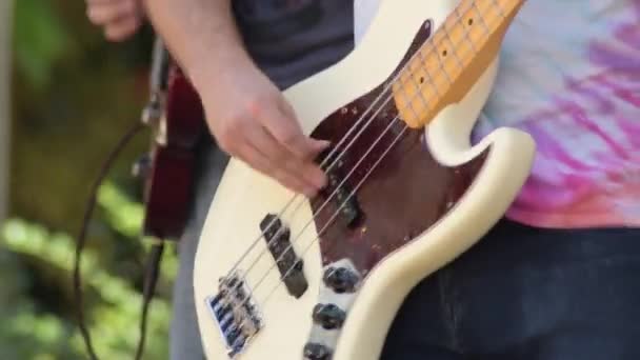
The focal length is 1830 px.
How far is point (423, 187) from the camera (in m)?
1.77
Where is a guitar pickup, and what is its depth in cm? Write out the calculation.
Pixel: (284, 255)
Edge pixels: (267, 215), (301, 295)
Size in pixels = sqrt((301 - 267)^2 + (295 - 215)^2) = 87 px
Physical size ≈ 9.1 cm
Depth = focal length * physical size / size in pixels = 1830 * 9.1 / 87 = 191.4 cm
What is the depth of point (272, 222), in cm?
195.2
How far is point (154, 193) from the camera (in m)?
2.21
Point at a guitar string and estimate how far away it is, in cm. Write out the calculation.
Pixel: (320, 232)
Edge pixels: (236, 326), (404, 126)
Size in pixels = sqrt((404 - 236)^2 + (326 - 126)^2) = 261 px
Physical size ≈ 27.7 cm
Depth = focal length * physical size / size in pixels = 1830 * 27.7 / 261 = 194.2 cm
